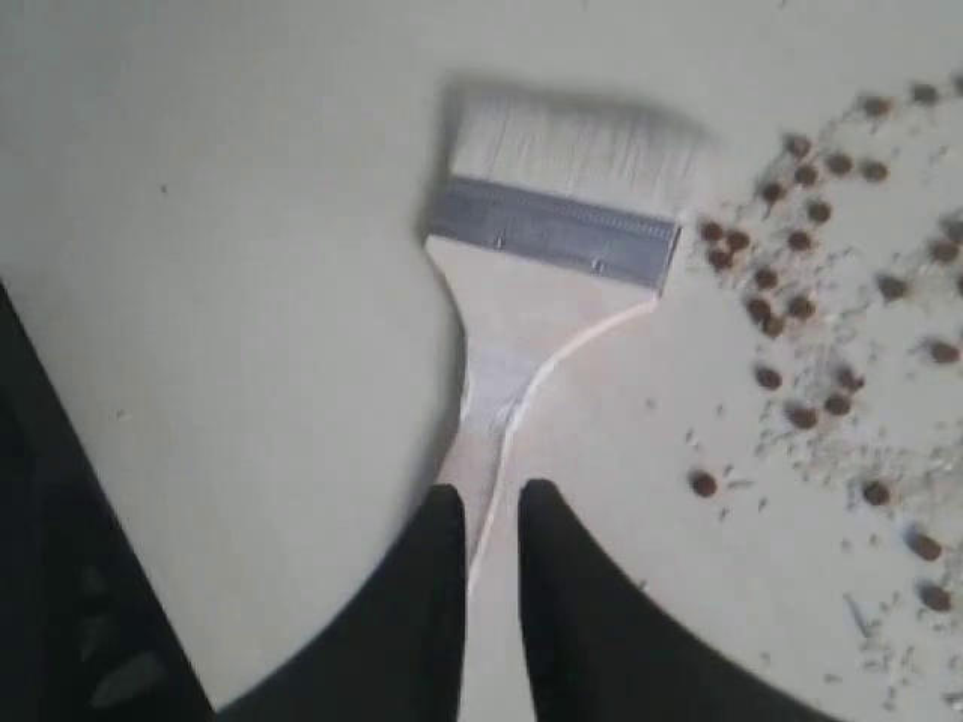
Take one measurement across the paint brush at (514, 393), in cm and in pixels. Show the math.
Actual span: about 18.6 cm
Edges: (469, 558), (595, 102)
Apparent span = sqrt((595 - 469)^2 + (558 - 102)^2) = 473 px
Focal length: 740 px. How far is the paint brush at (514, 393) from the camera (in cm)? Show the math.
Distance = focal length * actual span / apparent span = 740 * 18.6 / 473 = 29.1 cm
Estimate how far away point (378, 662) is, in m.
0.071
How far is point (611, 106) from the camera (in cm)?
30.0
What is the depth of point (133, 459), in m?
0.319
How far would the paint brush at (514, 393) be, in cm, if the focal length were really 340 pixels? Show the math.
Distance = focal length * actual span / apparent span = 340 * 18.6 / 473 = 13.4 cm
